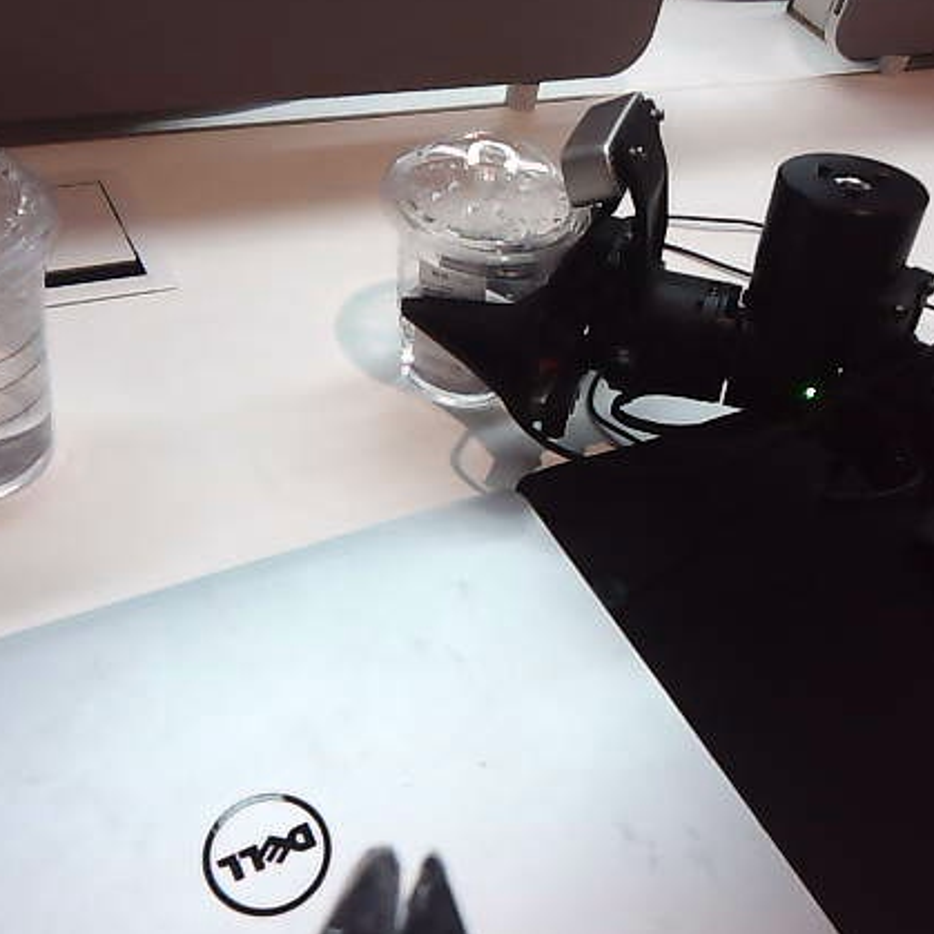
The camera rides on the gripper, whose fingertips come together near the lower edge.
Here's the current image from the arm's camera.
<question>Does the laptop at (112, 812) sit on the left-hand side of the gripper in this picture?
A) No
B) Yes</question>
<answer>B)</answer>
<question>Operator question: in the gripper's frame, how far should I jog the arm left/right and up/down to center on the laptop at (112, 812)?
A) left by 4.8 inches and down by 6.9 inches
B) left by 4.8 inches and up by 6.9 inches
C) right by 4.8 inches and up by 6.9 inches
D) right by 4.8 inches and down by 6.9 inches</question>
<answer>A)</answer>
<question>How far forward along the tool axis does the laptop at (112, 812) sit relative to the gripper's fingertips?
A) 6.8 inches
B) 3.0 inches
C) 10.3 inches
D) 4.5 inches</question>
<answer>A)</answer>
